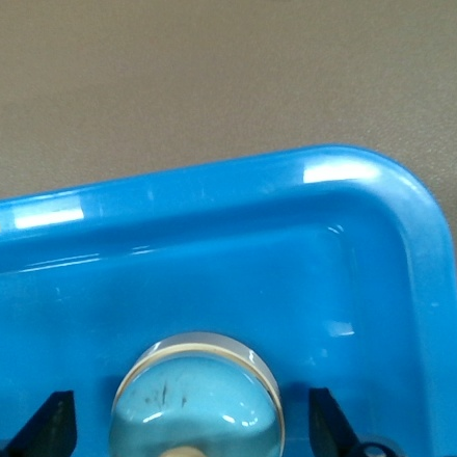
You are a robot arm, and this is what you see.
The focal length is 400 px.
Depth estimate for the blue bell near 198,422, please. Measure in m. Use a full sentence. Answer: Measured from the camera, the blue bell near 198,422 is 0.122 m away.
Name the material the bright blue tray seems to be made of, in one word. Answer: Plastic
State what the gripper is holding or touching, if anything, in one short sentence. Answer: The gripper does not appear to be holding anything; its fingers are open on either side of a pale blue domed object.
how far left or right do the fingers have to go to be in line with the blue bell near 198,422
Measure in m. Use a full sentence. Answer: Centering the tool tip on the blue bell near 198,422 calls for a sideways translation of 0.005 m to the right.
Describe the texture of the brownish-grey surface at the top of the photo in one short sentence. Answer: The surface has a fine, grainy texture.
